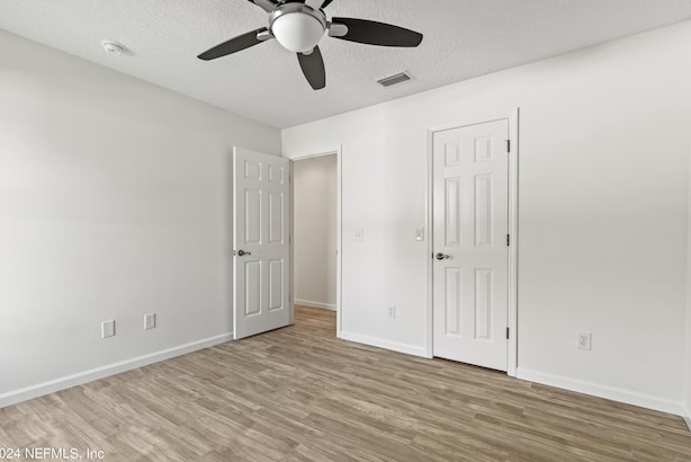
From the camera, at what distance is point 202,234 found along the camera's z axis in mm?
3413

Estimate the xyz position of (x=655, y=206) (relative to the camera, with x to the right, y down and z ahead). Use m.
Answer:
(2.07, -0.16, 2.25)

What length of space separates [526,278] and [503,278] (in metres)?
0.17

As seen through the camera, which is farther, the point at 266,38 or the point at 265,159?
the point at 265,159

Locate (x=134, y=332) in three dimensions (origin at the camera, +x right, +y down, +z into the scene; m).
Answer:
(-1.87, 0.90, 2.88)

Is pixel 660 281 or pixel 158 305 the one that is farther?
pixel 158 305

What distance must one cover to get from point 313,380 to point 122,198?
2.23 metres

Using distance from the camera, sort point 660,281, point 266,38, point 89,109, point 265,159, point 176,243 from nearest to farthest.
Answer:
point 266,38 < point 660,281 < point 89,109 < point 176,243 < point 265,159

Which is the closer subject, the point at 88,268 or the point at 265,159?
the point at 88,268

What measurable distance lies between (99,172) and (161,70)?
99cm

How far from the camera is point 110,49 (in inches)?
94.5

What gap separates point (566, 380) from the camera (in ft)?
8.21

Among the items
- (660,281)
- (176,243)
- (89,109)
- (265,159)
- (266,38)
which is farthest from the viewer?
(265,159)

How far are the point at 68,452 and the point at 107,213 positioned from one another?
5.65 feet

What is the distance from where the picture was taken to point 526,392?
96.7 inches

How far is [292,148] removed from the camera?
4228 millimetres

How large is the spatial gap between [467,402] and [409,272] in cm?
128

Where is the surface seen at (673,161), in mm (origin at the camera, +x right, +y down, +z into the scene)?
(2151, -453, 2213)

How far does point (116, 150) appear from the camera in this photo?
109 inches

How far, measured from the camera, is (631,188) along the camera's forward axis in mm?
2321

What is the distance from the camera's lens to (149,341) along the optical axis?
2974mm

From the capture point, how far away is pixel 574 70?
8.27ft

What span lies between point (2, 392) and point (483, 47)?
4143mm
